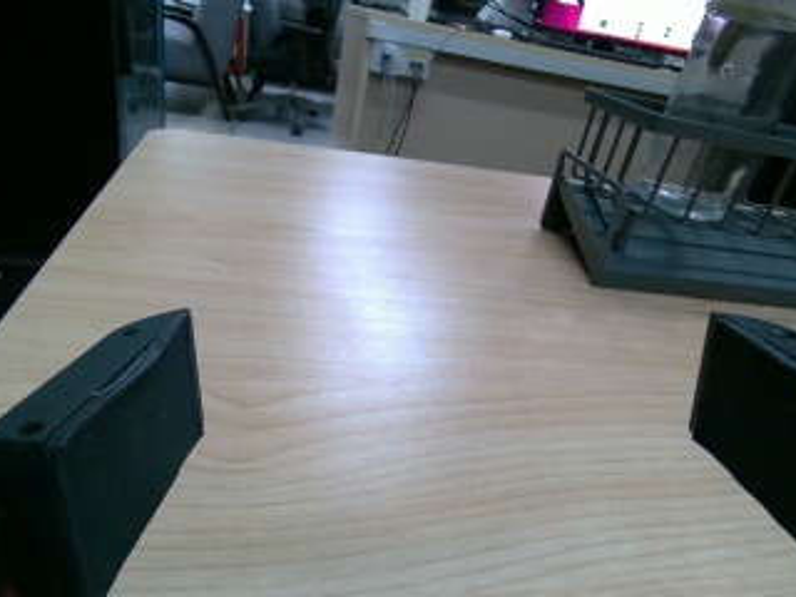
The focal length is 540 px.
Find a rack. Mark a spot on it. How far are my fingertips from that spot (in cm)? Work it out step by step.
Where the fingertips would meet: pixel (441, 334), depth ≈ 11.4 cm
Rack: pixel (757, 240), depth ≈ 38.1 cm
Ahead = object depth - fingertip depth = 38.1 - 11.4 = 26.7 cm
Right of the fingertips ≈ 24.8 cm
Down from the fingertips ≈ -4.9 cm
Distance = sqrt(ahead^2 + right^2 + down^2) = sqrt(26.7^2 + 24.8^2 + (-4.9)^2) = 36.8 cm
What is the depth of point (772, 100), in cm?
29.7
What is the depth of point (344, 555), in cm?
14.5
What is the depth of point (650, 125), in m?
0.291
